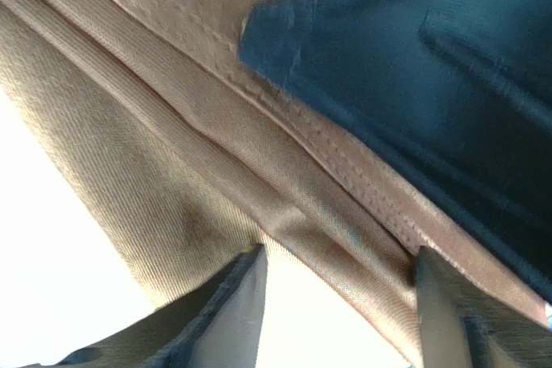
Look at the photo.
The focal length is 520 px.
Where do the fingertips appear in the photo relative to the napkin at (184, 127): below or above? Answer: below
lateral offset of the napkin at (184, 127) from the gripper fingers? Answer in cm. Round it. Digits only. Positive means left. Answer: +3
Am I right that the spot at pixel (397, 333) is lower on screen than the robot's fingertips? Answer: yes
